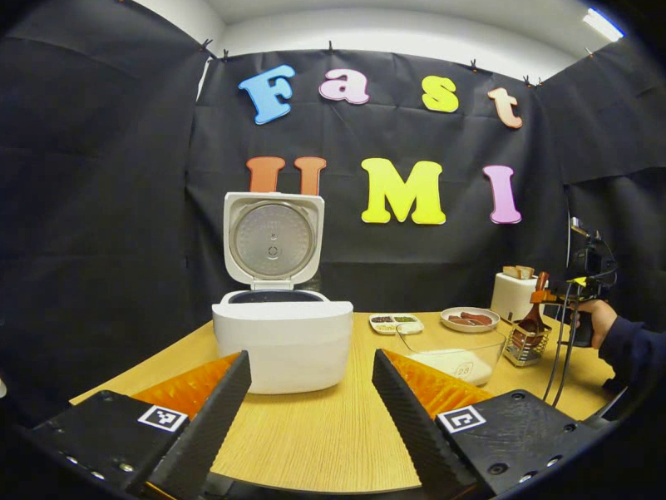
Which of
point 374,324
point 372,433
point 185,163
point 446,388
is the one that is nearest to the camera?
point 446,388

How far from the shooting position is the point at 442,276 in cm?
95.8

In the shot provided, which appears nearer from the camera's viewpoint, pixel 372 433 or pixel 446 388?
pixel 446 388

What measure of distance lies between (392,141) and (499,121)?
56.2 centimetres

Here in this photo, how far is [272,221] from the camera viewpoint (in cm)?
57.2

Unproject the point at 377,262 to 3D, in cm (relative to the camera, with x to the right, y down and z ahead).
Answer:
(16.3, 5.3, 97.3)

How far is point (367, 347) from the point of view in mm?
592

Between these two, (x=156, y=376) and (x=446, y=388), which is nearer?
(x=446, y=388)

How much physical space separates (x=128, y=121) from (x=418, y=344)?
3.772 ft

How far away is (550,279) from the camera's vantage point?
813 millimetres

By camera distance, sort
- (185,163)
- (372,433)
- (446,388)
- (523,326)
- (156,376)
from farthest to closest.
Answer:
(185,163) > (523,326) > (156,376) > (372,433) > (446,388)

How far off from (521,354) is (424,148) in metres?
0.902

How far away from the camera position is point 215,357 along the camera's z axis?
48.2 centimetres

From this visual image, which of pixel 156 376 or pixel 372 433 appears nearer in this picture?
pixel 372 433

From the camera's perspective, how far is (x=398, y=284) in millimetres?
970

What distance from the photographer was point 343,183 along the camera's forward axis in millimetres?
969

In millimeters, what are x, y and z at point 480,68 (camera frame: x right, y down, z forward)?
(789, -1059, 908)

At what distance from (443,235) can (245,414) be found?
91.4cm

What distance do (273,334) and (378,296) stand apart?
0.682 m

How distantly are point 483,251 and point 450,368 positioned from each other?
0.762 m

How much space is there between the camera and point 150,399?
7.2 cm

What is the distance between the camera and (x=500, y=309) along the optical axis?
28.59 inches

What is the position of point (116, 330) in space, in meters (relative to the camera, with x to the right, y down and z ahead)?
(-0.669, 0.299, 0.588)
